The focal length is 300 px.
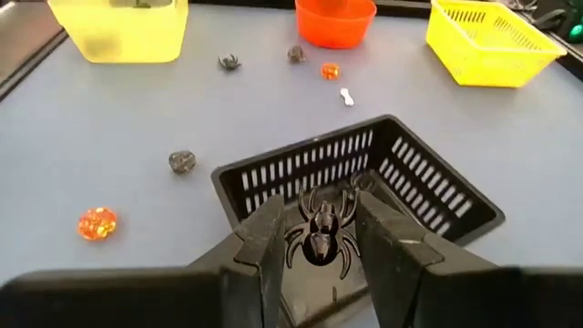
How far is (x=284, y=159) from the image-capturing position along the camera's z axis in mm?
211

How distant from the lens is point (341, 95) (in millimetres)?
352

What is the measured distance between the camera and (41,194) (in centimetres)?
23.1

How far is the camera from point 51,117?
0.289 meters

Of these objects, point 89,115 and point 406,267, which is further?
point 89,115

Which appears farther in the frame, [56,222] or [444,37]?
[444,37]

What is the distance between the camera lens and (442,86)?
15.13 inches

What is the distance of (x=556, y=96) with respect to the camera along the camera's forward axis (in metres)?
0.389

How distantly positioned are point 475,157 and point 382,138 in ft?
0.399

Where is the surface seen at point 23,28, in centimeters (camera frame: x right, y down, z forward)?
(-35.9, -18.2, 40.0)

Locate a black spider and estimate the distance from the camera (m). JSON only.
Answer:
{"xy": [321, 233], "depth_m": 0.104}

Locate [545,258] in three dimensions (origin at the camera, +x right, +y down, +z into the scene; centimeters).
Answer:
(19.8, 7.4, 22.8)

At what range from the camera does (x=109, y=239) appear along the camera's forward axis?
21.1 cm

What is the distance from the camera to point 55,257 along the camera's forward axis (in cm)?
19.9

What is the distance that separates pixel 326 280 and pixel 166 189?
144mm

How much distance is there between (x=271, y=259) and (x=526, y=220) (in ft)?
0.893

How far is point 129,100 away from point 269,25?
25.5 cm

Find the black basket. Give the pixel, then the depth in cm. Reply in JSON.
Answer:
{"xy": [428, 178], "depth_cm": 22.3}
